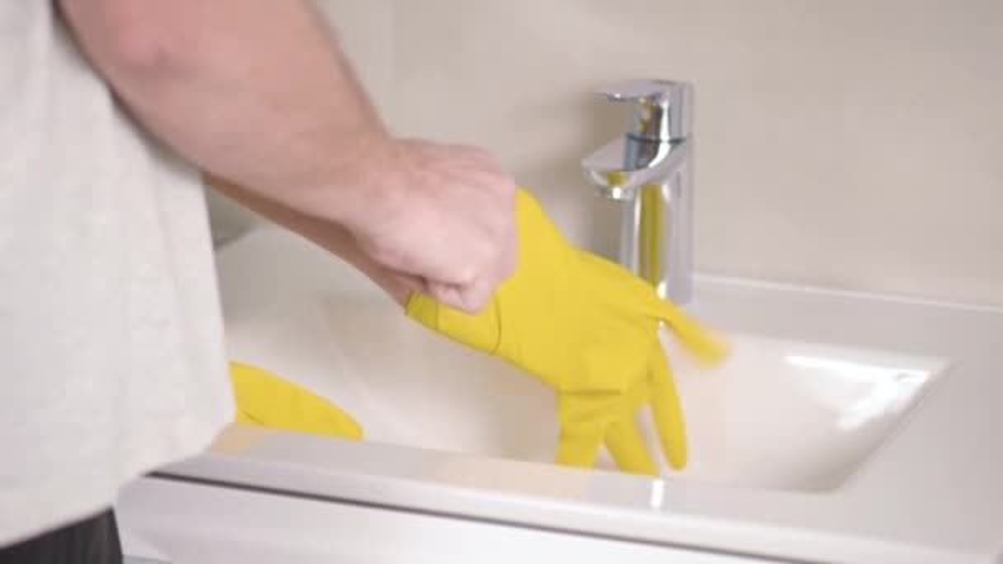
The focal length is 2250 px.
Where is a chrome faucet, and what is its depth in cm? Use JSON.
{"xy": [652, 183], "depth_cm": 161.9}
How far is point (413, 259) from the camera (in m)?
1.183
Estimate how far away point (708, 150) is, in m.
1.709
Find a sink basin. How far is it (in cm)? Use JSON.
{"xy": [515, 413], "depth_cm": 167.1}
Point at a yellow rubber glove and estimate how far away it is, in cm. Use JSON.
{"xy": [583, 343], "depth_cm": 151.5}
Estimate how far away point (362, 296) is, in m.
1.747
